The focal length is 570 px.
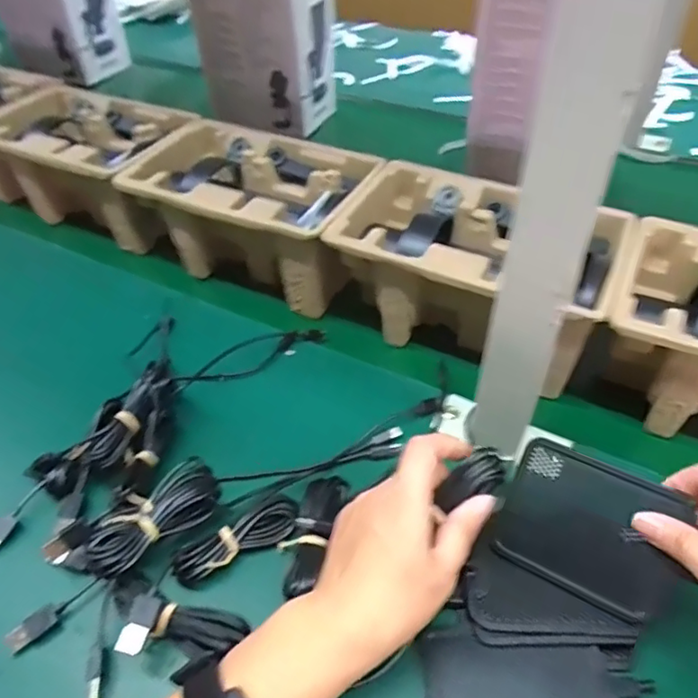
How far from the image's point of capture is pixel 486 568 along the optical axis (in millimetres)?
360

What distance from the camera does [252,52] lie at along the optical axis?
84.8 centimetres

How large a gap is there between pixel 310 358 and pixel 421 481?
0.763ft

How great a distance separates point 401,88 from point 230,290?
0.566m

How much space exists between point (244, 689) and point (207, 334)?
296 millimetres

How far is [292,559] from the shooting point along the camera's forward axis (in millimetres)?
382

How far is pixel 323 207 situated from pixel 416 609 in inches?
13.75

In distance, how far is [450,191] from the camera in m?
0.513

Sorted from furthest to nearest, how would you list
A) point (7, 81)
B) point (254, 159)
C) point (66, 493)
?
point (7, 81), point (254, 159), point (66, 493)

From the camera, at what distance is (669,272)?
1.546 ft

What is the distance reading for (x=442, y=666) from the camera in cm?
33.1

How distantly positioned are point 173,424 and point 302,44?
0.536 m

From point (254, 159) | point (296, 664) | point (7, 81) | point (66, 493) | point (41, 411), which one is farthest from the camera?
point (41, 411)

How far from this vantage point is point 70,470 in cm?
41.0

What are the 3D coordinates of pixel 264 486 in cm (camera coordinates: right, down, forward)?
(-6.2, 10.2, 42.6)

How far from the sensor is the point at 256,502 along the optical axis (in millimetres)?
410

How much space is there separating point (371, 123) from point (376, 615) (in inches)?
34.23

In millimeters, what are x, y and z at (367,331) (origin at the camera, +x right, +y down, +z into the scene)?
(17, -16, 534)

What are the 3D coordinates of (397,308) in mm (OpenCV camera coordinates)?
(41, -34, 492)

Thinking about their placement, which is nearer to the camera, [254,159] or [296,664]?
[296,664]

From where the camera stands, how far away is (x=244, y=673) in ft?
0.909

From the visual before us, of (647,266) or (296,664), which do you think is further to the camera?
(647,266)

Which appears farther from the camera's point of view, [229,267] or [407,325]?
[229,267]
